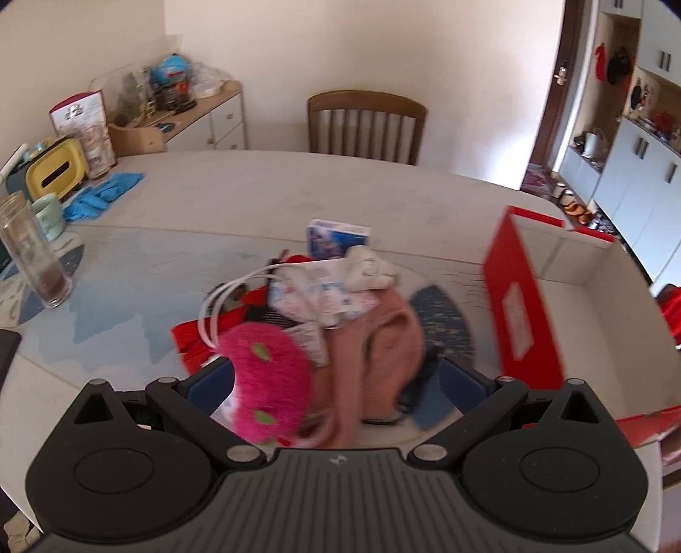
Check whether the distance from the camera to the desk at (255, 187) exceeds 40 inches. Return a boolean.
false
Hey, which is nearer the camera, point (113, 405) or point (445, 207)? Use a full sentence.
Checking point (113, 405) against point (445, 207), the one with less depth is point (113, 405).
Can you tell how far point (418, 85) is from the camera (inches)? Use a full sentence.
The range from the camera to point (418, 85) is 41.5 inches.
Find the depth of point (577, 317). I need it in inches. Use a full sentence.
The range from the camera to point (577, 317) is 14.3 inches.
